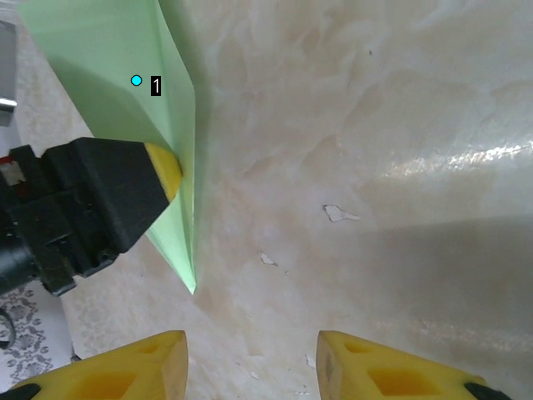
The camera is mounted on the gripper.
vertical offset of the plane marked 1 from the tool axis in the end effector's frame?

Up by 2.2 inches.

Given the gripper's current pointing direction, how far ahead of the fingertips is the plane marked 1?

Approx. 6.0 inches.

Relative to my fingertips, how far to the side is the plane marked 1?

Left by 2.7 inches.

